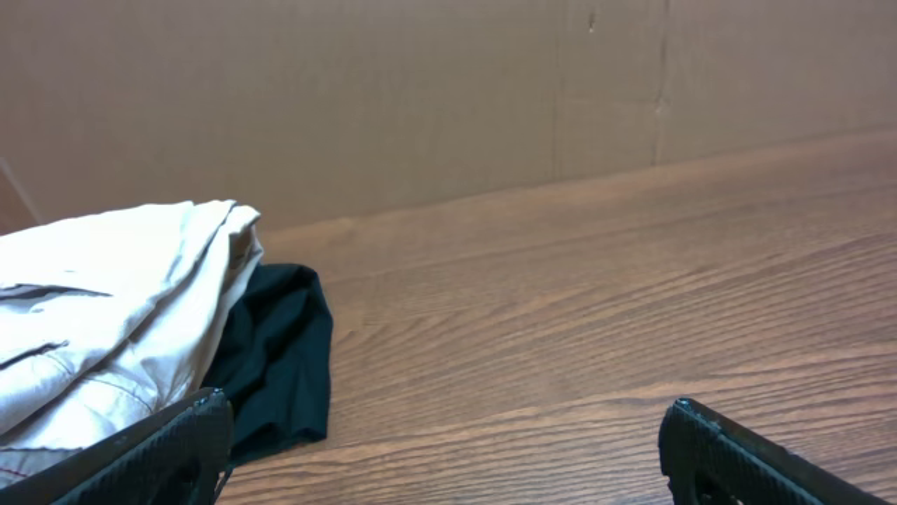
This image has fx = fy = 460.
Quick check: fingertips to the black garment at [269, 371], along the approach axis, how far? Don't use digits. -> nineteen centimetres
Relative to the hand, does the black garment at [269, 371] fall on the left or right? -> left
